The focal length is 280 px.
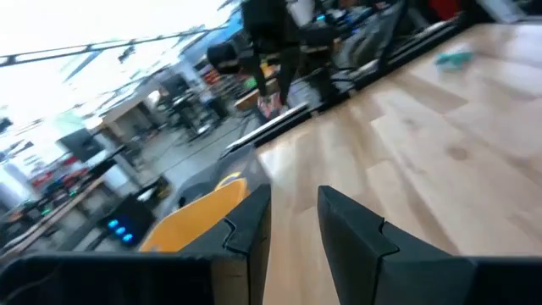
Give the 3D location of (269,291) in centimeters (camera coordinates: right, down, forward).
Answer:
(-0.4, 16.5, 33.1)

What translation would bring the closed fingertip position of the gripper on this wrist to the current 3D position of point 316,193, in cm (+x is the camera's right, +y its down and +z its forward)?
(6.0, 4.3, 33.3)

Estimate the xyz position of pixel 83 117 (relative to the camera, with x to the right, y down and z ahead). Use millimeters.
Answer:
(-2971, -588, 4259)

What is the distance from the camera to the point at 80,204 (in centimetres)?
334.3

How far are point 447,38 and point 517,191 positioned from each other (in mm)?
538

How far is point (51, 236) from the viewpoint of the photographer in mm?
2992

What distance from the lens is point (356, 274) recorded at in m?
0.07

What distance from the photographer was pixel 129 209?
10.845ft

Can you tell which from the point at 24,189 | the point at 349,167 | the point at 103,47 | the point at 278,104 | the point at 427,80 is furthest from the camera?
the point at 103,47

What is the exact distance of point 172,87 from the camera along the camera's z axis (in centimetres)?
493.0

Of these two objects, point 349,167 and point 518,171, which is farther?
point 349,167

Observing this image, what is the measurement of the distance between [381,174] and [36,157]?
4.74 m

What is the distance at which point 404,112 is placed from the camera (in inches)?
19.32

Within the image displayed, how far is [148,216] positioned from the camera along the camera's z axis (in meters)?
3.51

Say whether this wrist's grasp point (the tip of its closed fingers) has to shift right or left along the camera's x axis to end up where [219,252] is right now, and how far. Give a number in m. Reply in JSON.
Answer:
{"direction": "left", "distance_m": 0.021}

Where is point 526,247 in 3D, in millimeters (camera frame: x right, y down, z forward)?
(199, 73, 213)

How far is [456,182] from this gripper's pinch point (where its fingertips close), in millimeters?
273

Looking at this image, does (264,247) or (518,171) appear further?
(518,171)

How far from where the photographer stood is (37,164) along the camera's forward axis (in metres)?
3.69

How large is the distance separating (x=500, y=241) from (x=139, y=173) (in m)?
4.82

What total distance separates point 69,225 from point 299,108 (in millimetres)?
3548

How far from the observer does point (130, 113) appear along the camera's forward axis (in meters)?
4.71

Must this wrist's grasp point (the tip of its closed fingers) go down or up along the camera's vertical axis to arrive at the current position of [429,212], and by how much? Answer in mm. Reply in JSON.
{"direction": "down", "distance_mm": 42}

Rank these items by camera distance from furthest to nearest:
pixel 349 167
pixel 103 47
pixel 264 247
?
pixel 103 47, pixel 349 167, pixel 264 247

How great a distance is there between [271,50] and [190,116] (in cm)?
496.1

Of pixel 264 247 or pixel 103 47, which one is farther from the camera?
pixel 103 47

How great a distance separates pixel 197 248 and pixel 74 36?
211.02 inches
